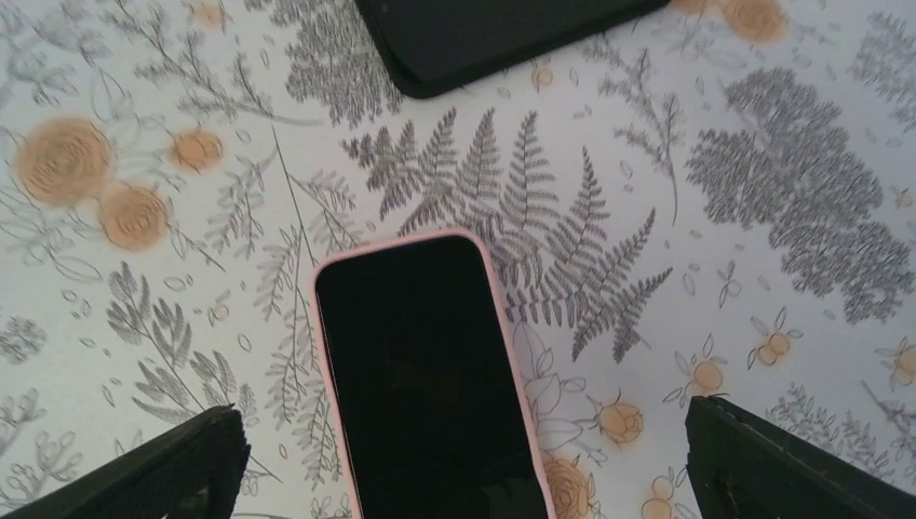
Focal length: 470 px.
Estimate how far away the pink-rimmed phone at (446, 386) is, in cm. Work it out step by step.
Actual size ≈ 7.0 cm
Edges: (338, 411), (512, 372)
Apparent size = √((512 - 338)² + (411 - 372)²) = 178 px
Distance from the camera = focal length × actual size / apparent size = 470 × 7.0 / 178 = 18.5 cm
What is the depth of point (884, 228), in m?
0.218
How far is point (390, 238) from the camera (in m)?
0.204
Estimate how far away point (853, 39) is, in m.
0.234
